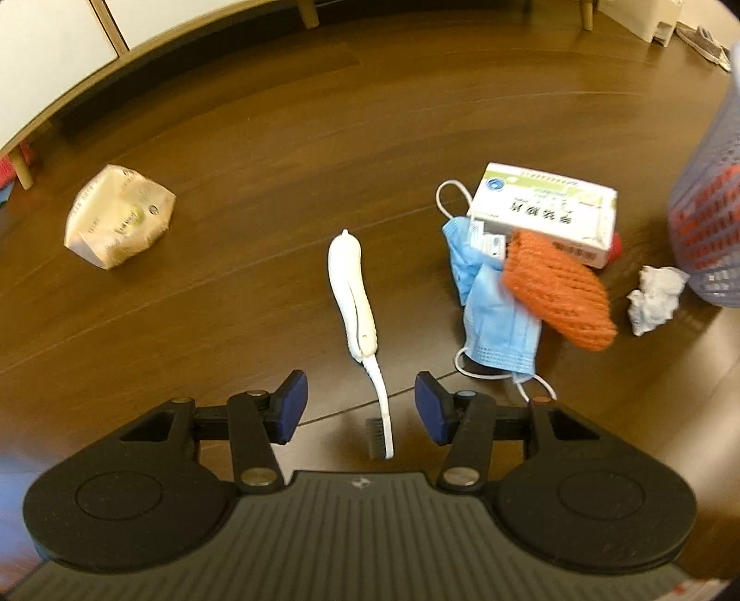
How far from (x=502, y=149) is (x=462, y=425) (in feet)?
1.12

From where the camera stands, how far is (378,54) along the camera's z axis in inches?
17.28

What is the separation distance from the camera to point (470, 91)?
38.3cm

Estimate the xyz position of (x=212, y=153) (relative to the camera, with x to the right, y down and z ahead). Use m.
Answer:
(-0.189, -0.178, 0.376)

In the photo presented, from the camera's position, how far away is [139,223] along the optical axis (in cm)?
30.0

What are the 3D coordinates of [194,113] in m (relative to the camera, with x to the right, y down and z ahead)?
(-0.260, -0.277, 0.426)

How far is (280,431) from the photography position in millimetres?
92

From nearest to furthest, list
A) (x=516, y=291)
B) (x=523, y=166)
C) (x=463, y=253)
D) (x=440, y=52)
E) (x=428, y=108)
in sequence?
1. (x=516, y=291)
2. (x=463, y=253)
3. (x=523, y=166)
4. (x=428, y=108)
5. (x=440, y=52)

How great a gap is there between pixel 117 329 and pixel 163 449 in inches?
12.17

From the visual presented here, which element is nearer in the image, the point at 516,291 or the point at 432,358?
the point at 516,291

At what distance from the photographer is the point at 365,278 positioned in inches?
11.21

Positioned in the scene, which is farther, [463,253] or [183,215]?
[183,215]

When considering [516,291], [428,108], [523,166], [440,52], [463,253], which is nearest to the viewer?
[516,291]

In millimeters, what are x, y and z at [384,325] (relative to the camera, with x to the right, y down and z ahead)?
(16, 23, 267)

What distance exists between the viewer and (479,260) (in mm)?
236

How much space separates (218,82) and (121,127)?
0.21 m

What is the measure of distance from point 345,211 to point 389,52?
1.081 feet

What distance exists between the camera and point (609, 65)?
42.9cm

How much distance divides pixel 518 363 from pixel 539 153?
25.5 centimetres

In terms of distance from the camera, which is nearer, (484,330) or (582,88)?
(484,330)

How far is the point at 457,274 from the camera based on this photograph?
0.820 feet

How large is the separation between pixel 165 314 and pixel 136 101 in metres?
0.53

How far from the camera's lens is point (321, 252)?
0.980ft
